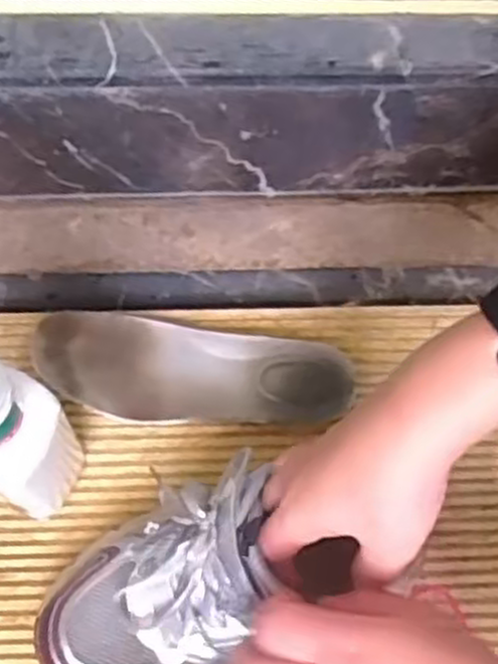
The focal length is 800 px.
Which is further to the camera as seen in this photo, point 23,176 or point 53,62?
point 23,176

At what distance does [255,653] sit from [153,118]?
33.2cm

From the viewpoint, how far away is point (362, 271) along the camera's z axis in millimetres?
618

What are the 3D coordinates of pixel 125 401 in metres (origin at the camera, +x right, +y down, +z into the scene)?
(-0.084, 0.047, 0.537)

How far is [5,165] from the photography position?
56.1 centimetres

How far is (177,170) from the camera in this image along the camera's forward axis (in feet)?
1.901

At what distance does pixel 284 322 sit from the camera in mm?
581

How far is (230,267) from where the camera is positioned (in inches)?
23.98

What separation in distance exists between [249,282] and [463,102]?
18.9cm

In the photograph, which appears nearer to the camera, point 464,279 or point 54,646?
point 54,646

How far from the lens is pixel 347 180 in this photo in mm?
613

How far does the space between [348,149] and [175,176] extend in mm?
125

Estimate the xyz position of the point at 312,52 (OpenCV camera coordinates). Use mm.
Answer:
(37, -166, 490)

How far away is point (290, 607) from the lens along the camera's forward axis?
37.2 cm

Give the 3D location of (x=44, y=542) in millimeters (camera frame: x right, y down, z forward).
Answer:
(-134, 138, 513)

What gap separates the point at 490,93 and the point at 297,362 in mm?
211

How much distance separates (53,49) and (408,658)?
1.249 ft

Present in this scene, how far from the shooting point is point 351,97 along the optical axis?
0.516 metres

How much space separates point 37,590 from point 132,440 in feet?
0.376

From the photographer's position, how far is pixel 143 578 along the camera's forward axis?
17.44 inches

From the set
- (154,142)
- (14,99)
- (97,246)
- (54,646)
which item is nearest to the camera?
(54,646)

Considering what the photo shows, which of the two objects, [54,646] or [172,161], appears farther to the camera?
[172,161]

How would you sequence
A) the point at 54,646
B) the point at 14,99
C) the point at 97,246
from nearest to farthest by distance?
the point at 54,646 < the point at 14,99 < the point at 97,246
